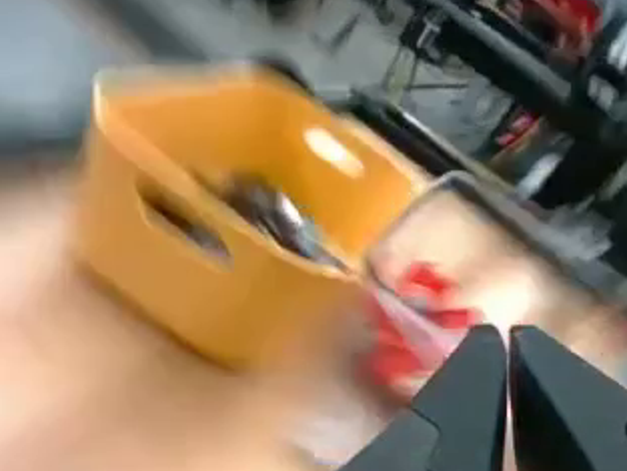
point (427, 409) vs point (577, 337), which is further away Answer: point (577, 337)
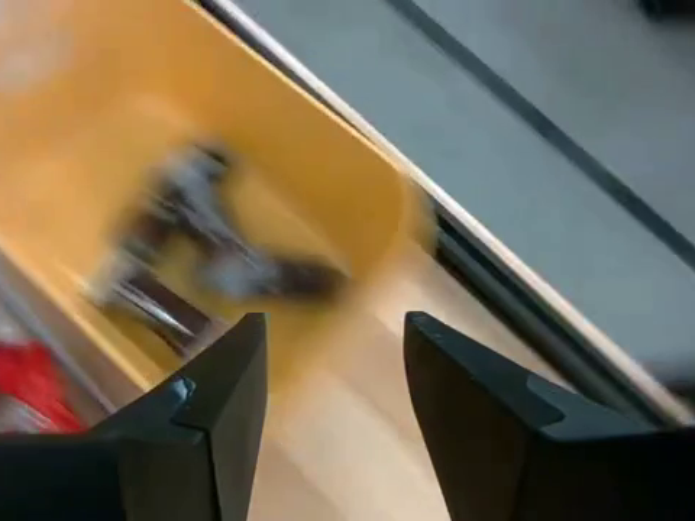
point (618, 129) vs point (2, 198), which is further away Answer: point (618, 129)
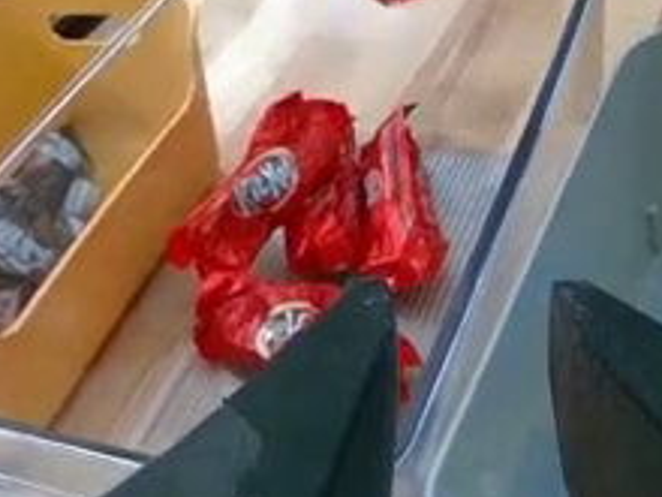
point (242, 146) vs point (404, 299), which is further away Answer: point (242, 146)
